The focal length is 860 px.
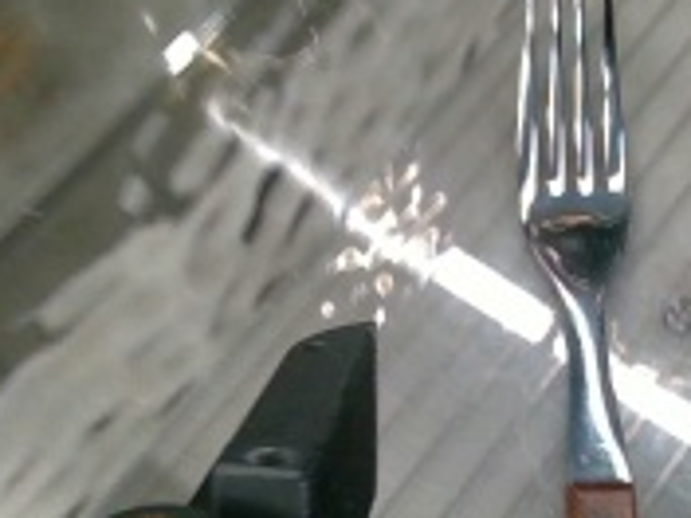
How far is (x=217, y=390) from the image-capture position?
18.6 cm

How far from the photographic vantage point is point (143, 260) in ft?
0.644

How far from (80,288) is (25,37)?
53 mm

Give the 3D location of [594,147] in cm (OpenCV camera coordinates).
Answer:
(5.7, -2.6, 19.1)

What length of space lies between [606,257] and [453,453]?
5.3 centimetres

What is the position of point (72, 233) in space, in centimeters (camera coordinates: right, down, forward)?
(-5.7, -0.5, 19.2)

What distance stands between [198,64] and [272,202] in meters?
0.034

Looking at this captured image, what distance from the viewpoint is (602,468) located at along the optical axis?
0.158 metres

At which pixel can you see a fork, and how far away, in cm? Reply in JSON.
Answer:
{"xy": [575, 229], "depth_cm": 18.2}

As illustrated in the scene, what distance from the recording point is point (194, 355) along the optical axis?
7.51 inches

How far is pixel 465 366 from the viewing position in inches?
6.93

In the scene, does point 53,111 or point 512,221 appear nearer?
point 53,111

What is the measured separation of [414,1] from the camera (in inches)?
8.37

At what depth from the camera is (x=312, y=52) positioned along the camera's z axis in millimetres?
209

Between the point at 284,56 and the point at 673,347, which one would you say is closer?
the point at 673,347

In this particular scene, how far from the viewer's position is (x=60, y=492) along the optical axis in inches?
7.24

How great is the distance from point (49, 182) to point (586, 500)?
0.391ft

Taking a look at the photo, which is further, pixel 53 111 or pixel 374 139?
pixel 374 139
